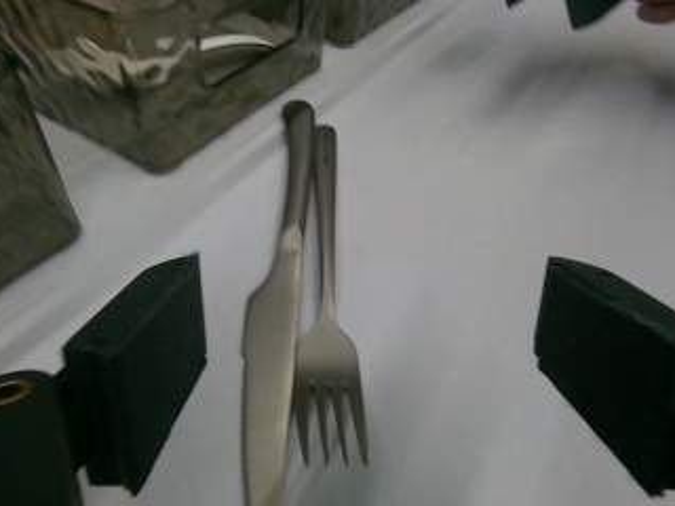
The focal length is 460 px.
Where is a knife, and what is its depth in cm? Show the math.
Location: (273, 302)
Endpoints: (248, 301), (299, 305)
Span in the image = √((299 - 248)² + (305 - 301)²) = 51 px
True span ≈ 2.0 cm
Depth = focal length × true span / span in the image = 460 × 2.0 / 51 = 18.0 cm
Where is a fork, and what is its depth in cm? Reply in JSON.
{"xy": [325, 370], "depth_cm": 16.5}
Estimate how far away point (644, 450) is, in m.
0.069
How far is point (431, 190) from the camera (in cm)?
24.0
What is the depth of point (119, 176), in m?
0.225
